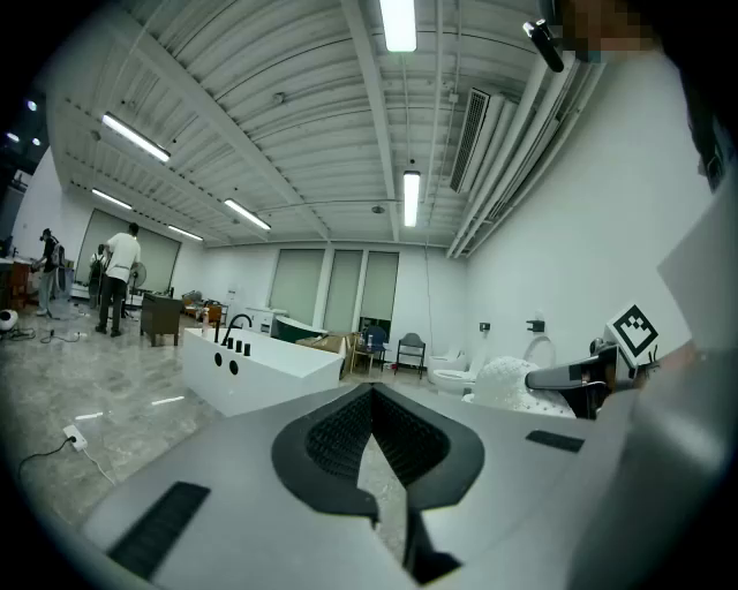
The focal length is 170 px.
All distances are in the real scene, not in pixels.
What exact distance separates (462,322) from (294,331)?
3.57 meters

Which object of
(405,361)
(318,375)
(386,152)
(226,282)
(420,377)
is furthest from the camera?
(226,282)

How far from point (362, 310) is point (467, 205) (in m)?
3.00

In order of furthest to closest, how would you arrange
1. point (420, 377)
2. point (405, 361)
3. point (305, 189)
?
point (405, 361) → point (420, 377) → point (305, 189)

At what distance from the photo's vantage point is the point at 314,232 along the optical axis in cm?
415.3

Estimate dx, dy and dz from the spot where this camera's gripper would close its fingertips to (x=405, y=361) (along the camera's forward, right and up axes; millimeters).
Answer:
(3449, 716, -1299)

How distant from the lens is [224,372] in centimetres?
103.4

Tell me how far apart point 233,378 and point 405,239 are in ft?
12.42

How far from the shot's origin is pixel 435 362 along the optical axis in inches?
107.48

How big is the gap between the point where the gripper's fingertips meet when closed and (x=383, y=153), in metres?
2.20

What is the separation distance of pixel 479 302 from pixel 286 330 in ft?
12.58

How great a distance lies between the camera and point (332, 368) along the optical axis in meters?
1.38

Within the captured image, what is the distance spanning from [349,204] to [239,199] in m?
2.30

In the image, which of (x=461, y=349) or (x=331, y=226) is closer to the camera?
(x=461, y=349)

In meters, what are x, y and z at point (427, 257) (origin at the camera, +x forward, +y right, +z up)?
(3.859, 1.288, 0.938)

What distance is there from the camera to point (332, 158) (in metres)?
1.90

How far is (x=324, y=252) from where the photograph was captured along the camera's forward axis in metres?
4.43

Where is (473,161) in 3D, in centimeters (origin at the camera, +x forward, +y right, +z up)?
(145.3, 111.4, 149.4)

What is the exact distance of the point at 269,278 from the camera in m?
4.47

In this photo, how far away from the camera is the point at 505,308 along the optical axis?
2000mm

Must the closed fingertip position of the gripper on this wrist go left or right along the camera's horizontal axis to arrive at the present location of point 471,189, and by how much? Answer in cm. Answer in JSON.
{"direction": "right", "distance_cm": 129.5}

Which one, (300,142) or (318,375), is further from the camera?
(300,142)

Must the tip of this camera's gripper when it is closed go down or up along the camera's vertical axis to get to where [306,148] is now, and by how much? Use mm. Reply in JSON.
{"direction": "up", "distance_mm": 1954}

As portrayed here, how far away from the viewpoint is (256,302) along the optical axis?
442.1 cm

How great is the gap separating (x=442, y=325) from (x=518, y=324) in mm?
1938

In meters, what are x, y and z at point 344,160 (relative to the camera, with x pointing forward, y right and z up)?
(1.933, -0.358, 1.816)

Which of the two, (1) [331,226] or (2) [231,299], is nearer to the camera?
(1) [331,226]
